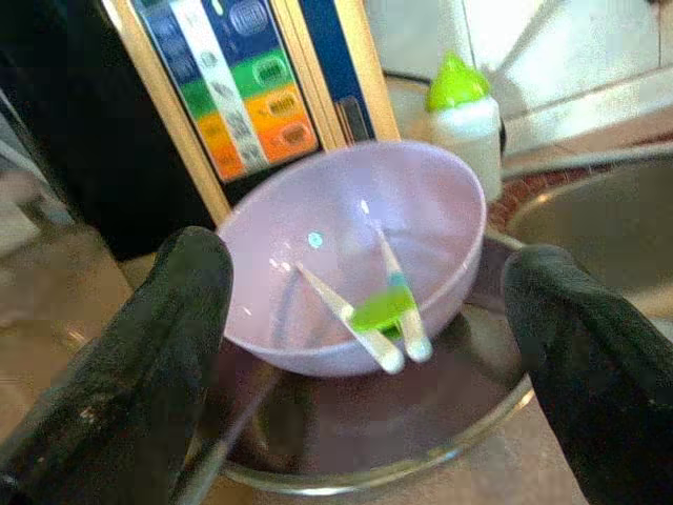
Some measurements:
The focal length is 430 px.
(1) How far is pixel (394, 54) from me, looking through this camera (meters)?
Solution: Around 0.395 meters.
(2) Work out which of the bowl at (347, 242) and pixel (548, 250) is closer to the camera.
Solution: Pixel (548, 250) is closer.
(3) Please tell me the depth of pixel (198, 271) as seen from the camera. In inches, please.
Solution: Approximately 3.3 inches.
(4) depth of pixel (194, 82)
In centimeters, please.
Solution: 24.8 centimeters.
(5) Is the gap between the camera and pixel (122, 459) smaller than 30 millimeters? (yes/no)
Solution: No
